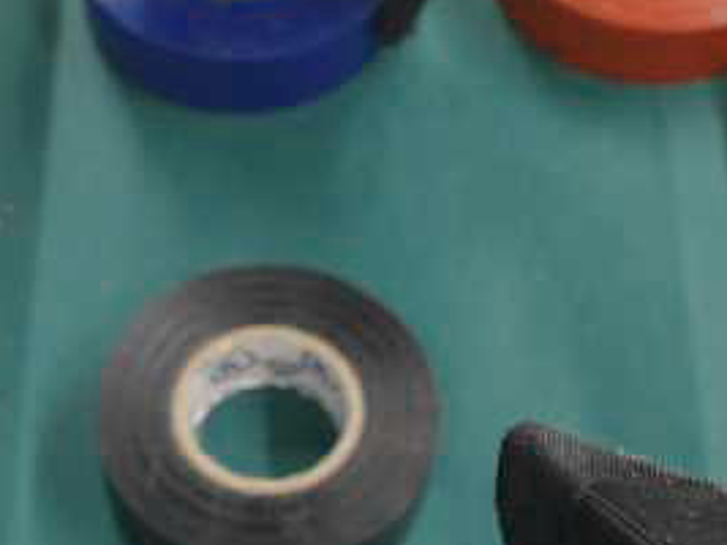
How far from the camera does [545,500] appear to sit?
149 millimetres

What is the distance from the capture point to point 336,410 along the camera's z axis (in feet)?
1.128

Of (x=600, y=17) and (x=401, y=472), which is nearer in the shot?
(x=401, y=472)

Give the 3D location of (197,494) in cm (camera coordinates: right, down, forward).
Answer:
(-3.1, 4.1, 32.2)

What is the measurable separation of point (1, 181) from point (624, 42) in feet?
0.463

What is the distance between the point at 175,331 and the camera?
1.118ft

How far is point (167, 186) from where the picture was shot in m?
0.382

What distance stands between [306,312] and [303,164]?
0.175 ft

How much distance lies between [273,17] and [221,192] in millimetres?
40

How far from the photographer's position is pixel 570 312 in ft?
1.220

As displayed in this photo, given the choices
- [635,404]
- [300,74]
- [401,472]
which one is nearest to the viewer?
[401,472]

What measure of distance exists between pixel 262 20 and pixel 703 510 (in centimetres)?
26.7

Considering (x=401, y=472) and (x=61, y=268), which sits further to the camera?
(x=61, y=268)

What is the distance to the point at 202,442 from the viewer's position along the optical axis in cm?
34.4

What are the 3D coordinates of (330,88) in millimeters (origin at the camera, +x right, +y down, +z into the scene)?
(-8, -42, 399)

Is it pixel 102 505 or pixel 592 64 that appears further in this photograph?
pixel 592 64

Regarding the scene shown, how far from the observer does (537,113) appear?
400 millimetres

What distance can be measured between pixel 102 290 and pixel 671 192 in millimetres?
126

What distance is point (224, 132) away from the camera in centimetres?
39.2

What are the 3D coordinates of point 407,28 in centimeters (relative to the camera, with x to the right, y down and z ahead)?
(0.9, -5.4, 39.7)

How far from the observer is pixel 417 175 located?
38.8cm

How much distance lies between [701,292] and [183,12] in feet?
0.418

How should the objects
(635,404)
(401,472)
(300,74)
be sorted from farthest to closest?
(300,74) → (635,404) → (401,472)
